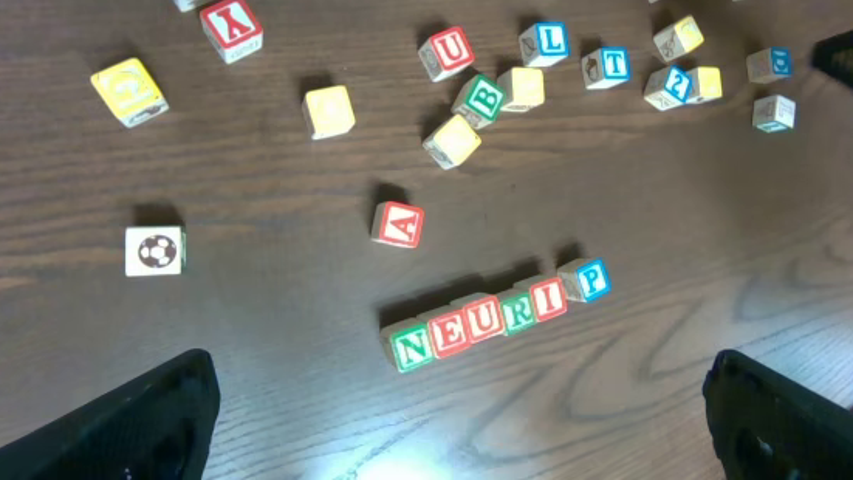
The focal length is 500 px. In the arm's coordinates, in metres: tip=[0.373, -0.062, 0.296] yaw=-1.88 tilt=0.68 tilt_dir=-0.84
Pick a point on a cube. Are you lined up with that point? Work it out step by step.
Cube: at (397, 225)
Going straight down, the gripper lands at: (298, 290)
Gap right in the image ≈ 0.066 m
Gap up in the image ≈ 0.049 m
Image right, in the arm's axes = (cos(yaw), sin(yaw)) = (cos(-1.88), sin(-1.88)) = (-0.304, -0.953)
Image up, in the arm's axes = (-sin(yaw), cos(yaw)) = (0.953, -0.304)
Move = gap right * image right + gap up * image up = 0.066 * (-0.304, -0.953) + 0.049 * (0.953, -0.304) = (0.027, -0.078) m
New position = tip + move = (0.373, -0.062) + (0.027, -0.078) = (0.400, -0.140) m
Length of the move = sqrt(0.027^2 + (-0.078)^2) = 0.083 m
Lined up (within 0.02 m)? 0.083 >= 0.02, so no
